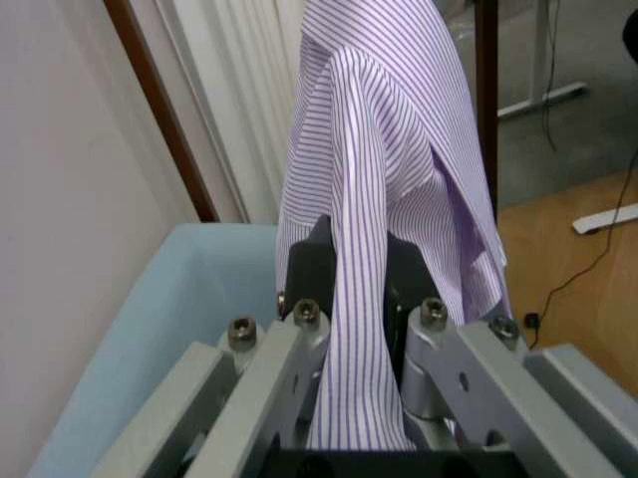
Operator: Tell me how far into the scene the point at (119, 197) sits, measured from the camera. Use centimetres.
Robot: Approx. 68.3cm
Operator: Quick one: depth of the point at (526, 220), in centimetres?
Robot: Approx. 141.9cm
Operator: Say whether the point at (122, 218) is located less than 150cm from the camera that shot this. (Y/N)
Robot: Y
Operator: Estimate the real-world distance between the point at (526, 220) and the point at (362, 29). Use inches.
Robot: Approx. 61.7in
